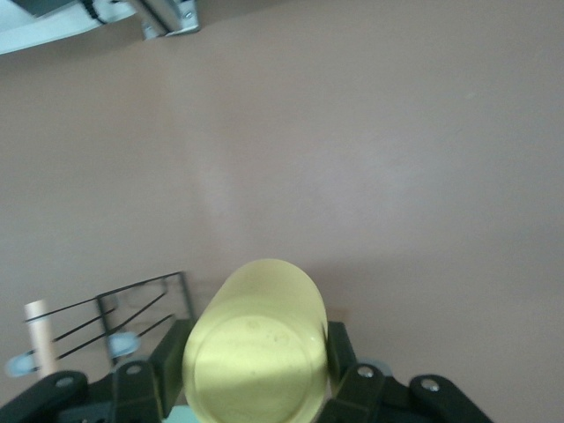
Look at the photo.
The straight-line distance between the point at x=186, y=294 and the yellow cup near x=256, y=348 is fifteen inches.
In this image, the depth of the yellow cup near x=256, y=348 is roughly five inches.
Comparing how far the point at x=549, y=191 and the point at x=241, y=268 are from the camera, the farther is the point at x=549, y=191.
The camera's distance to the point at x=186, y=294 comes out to eighteen inches.
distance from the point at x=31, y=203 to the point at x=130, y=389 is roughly twenty-one inches
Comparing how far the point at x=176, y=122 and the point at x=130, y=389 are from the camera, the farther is the point at x=176, y=122.
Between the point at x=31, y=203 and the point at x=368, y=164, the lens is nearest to the point at x=368, y=164.
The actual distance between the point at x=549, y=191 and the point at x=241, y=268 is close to sixteen inches.
